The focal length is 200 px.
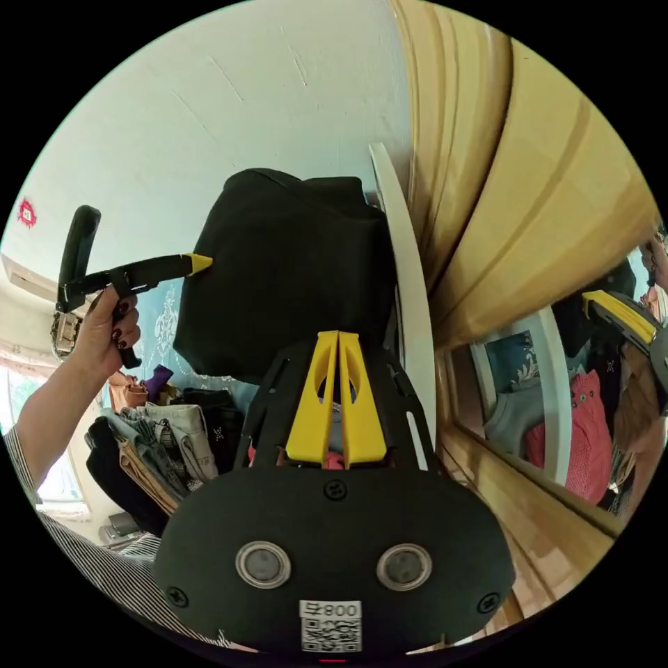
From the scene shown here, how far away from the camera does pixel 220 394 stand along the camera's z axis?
510 mm

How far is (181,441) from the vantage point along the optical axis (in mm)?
323
